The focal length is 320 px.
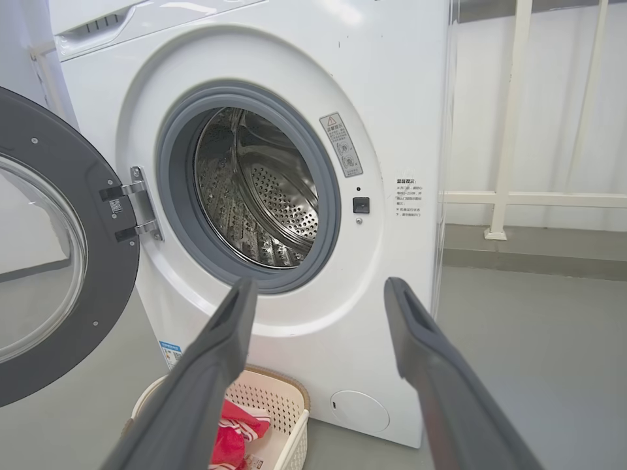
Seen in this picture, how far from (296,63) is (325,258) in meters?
0.262

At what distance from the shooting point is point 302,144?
411mm

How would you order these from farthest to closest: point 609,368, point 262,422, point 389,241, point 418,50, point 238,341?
1. point 609,368
2. point 262,422
3. point 389,241
4. point 418,50
5. point 238,341

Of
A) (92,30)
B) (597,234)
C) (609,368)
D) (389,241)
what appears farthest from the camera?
(597,234)

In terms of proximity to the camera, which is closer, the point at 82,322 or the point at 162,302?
the point at 82,322

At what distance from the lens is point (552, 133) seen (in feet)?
3.124

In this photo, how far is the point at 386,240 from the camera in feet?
1.324

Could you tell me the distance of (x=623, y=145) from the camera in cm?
89.7

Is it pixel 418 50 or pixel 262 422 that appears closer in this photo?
pixel 418 50

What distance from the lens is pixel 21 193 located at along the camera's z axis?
404mm

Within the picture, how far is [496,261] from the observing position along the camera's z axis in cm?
103.5

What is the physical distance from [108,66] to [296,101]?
311 millimetres

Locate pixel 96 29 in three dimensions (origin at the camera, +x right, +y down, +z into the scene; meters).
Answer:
(-0.325, -0.309, 0.456)

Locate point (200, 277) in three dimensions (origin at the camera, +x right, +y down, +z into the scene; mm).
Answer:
(-211, 81, 591)

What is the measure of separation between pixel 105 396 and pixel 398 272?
29.81 inches

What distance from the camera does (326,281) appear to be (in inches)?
19.12

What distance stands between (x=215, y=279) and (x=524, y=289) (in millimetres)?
887

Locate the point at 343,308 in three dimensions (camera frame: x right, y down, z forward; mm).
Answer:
(46, 110, 475)

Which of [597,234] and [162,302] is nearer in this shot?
[162,302]

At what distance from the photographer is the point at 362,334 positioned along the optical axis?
1.547 ft

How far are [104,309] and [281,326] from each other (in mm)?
301

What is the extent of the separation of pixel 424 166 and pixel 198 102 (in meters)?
0.319

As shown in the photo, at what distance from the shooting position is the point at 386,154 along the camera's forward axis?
363 mm
